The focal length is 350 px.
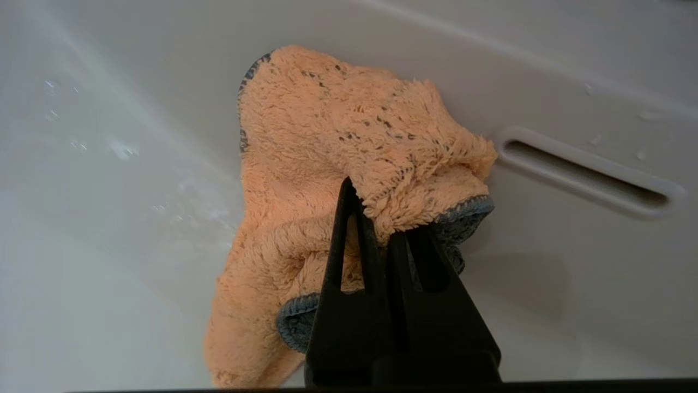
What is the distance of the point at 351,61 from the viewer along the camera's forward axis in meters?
0.119

